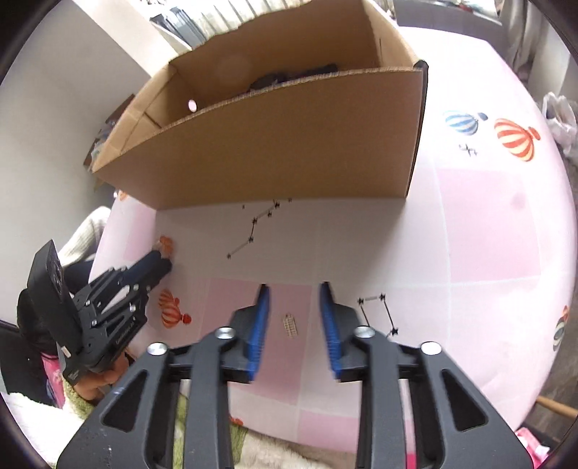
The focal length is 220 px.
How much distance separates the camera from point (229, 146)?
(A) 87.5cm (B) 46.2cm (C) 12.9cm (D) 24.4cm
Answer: C
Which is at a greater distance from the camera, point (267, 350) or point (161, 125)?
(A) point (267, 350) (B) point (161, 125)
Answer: B
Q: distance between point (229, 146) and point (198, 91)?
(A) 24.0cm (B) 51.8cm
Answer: A
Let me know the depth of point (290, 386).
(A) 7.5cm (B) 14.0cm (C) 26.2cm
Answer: B
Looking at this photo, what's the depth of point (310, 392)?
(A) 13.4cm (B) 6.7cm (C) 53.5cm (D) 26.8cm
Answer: A
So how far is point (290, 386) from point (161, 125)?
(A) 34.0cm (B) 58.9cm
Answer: A
